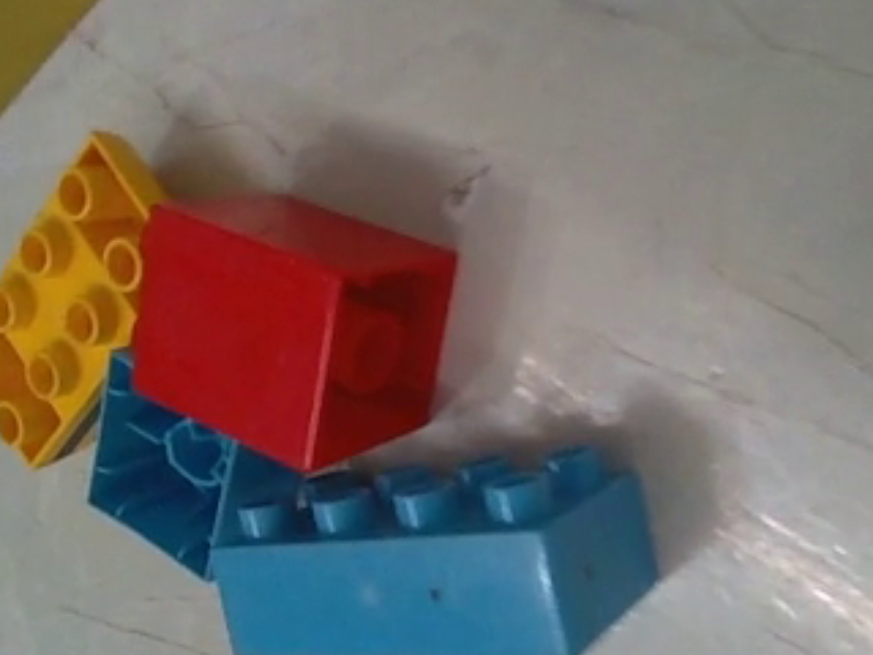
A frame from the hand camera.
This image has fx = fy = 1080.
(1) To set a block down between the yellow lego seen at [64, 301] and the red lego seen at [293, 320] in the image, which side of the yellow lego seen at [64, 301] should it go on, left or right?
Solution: right
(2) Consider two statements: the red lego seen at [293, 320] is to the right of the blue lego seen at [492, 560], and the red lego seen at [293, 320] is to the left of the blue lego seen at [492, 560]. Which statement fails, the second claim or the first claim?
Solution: the first claim
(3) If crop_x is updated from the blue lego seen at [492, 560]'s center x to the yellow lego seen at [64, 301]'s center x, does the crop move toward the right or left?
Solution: left
